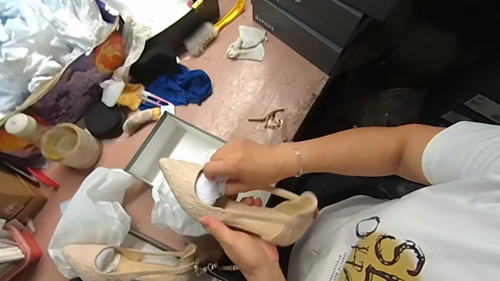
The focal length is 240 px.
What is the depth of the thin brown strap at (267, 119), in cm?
60.5
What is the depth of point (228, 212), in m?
0.326
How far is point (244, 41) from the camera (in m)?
0.674
